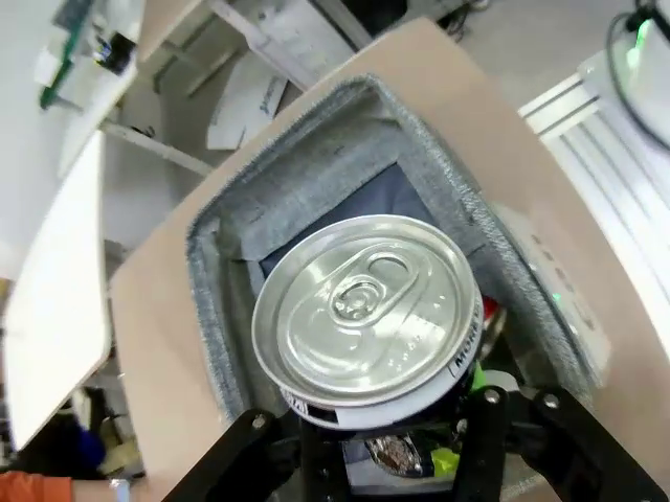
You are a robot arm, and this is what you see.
Tell me: the spot at pixel <164, 204> or the spot at pixel <329, 55>, which is nearer the camera?
A: the spot at pixel <164, 204> B: the spot at pixel <329, 55>
B
Of the spot at pixel <610, 406> and the spot at pixel <32, 157>, which has the smaller depth?
A: the spot at pixel <610, 406> B: the spot at pixel <32, 157>
A
What's the camera depth reading for the spot at pixel <153, 478>?
A: 40.0 centimetres B: 87.3 centimetres
A
